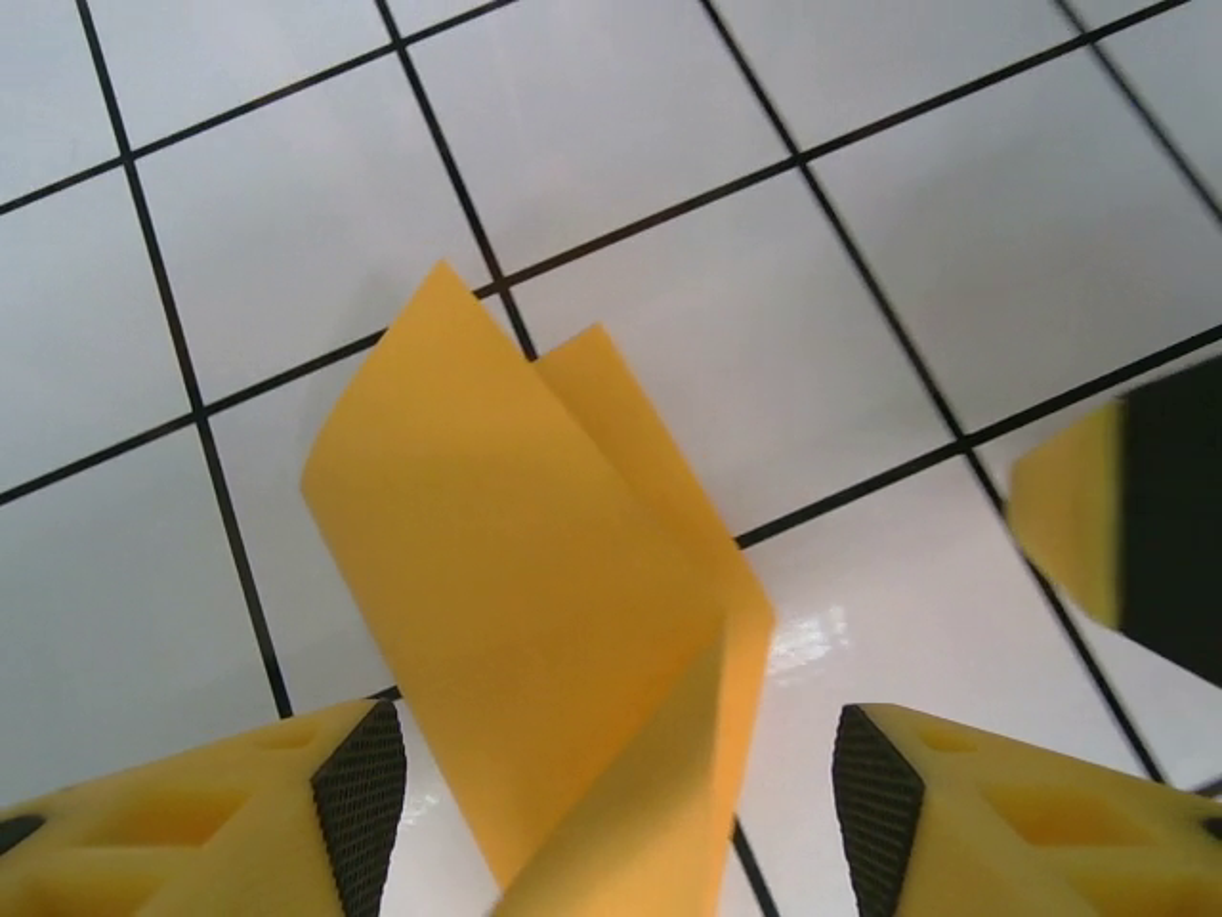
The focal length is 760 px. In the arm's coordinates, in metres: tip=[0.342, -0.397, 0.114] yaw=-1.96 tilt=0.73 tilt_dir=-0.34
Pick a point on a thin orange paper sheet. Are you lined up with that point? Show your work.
Thin orange paper sheet: pixel (566, 610)
Where the gripper would land if lowered straight down: (634, 704)
Offset right in the picture ≈ -0.018 m
Offset up in the picture ≈ 0.022 m
Picture right, in the arm's axes = (cos(yaw), sin(yaw)) = (cos(-1.96), sin(-1.96)) = (-0.379, -0.925)
Picture up, in the arm's axes = (-sin(yaw), cos(yaw)) = (0.925, -0.379)
Move = offset right · picture right + offset up · picture up = -0.018 · (-0.379, -0.925) + 0.022 · (0.925, -0.379) = (0.027, 0.008) m
New position = tip + move = (0.342, -0.397) + (0.027, 0.008) = (0.369, -0.389) m
Length of the move = √(0.027² + 0.008²) = 0.028 m
Lined up (within 0.02 m)? 0.028 ≥ 0.02, so no
